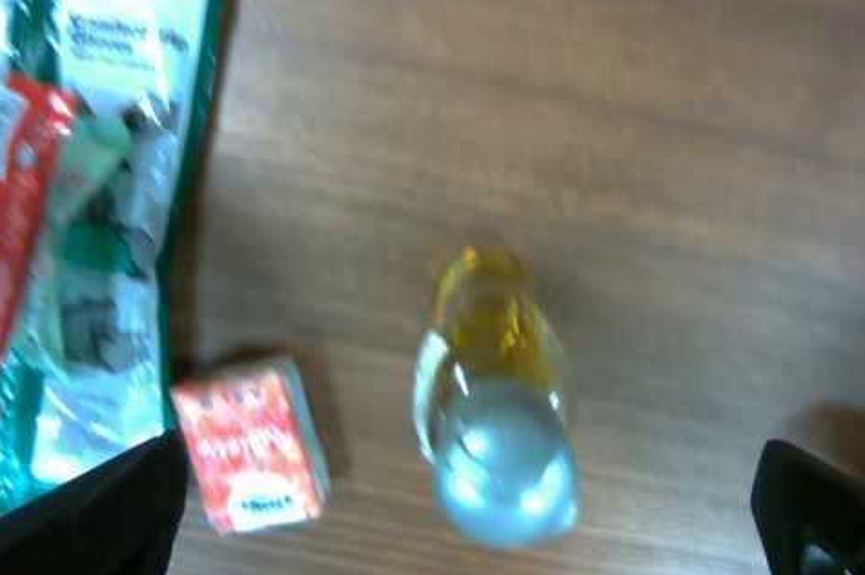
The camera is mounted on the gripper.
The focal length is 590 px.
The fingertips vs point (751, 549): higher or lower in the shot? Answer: higher
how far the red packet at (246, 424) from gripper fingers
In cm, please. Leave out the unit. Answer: 20.0
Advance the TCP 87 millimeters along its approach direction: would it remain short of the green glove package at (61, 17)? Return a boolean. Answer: true
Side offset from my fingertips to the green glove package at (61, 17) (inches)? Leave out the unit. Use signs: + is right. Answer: -6.9
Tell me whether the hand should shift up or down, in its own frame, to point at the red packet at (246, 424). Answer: down
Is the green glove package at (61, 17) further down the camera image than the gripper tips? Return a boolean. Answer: false
